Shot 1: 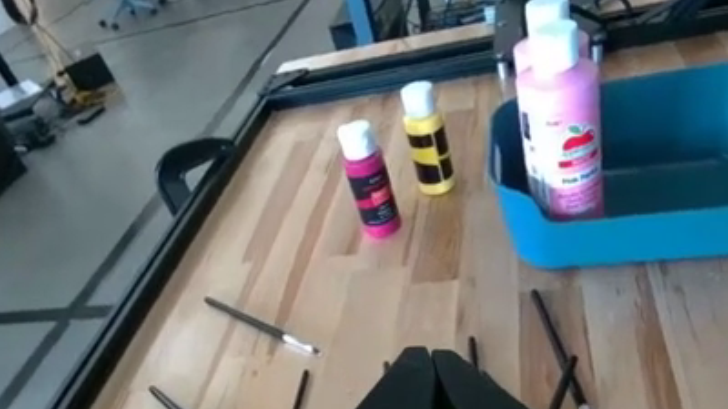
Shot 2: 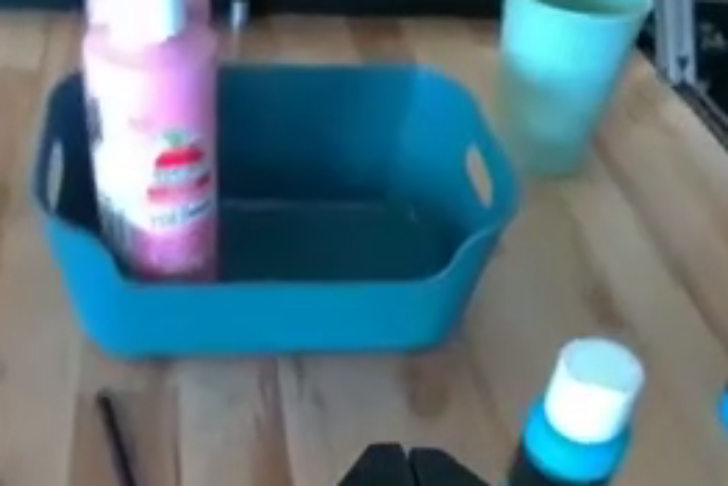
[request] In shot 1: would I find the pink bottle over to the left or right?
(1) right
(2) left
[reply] (1) right
